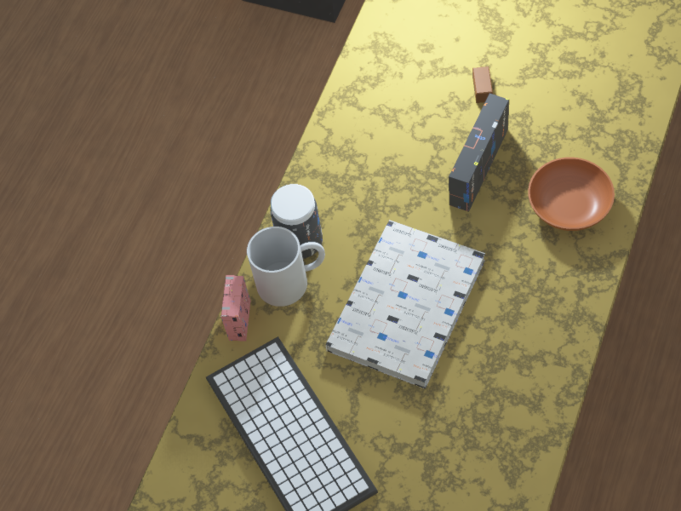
distance camera to the box at (236, 308) ... 2.08 metres.
the point at (18, 466)–the point at (214, 308) distance ... 0.55 metres.
straight-line distance the point at (351, 484) to the jar at (297, 215) ... 0.42 metres.
the point at (529, 398) distance from the box at (236, 308) ... 0.47 metres.
true distance the book at (406, 303) to the mug at (278, 255) ... 0.23 metres.
the book at (406, 303) distance to camera ... 2.13 metres.
the jar at (297, 215) distance from lens ... 2.11 metres.
the point at (297, 373)–the point at (639, 232) distance ... 1.25 metres.
